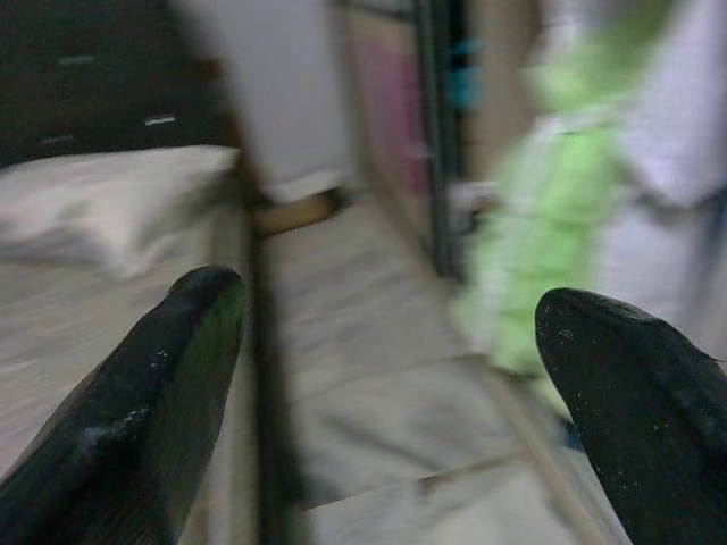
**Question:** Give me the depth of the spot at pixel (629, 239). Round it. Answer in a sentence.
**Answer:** The distance from the camera to the spot at pixel (629, 239) is 0.51 m.

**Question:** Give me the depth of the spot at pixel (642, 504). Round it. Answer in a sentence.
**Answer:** The distance from the camera to the spot at pixel (642, 504) is 0.07 m.

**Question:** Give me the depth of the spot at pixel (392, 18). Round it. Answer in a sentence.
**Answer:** The distance from the camera to the spot at pixel (392, 18) is 1.01 m.

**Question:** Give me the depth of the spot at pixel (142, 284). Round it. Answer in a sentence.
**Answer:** The distance from the camera to the spot at pixel (142, 284) is 0.85 m.

